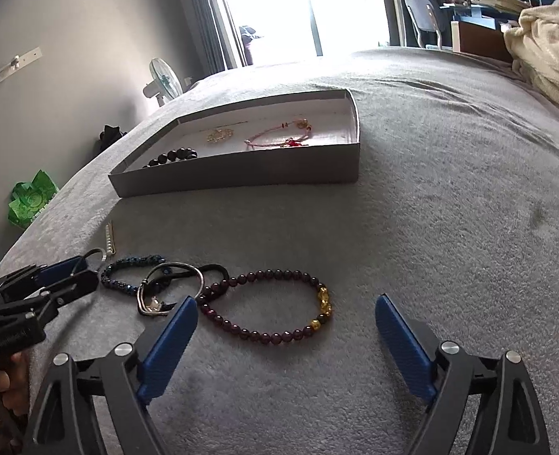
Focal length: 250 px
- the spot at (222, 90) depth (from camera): 25.6 inches
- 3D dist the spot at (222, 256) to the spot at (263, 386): 3.6 inches
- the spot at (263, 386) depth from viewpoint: 3.8 inches
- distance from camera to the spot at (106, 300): 5.9 inches
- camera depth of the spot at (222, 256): 6.5 inches
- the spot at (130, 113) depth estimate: 58.4 inches
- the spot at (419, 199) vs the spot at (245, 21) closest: The spot at (419, 199)
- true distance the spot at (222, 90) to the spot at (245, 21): 101.7 inches
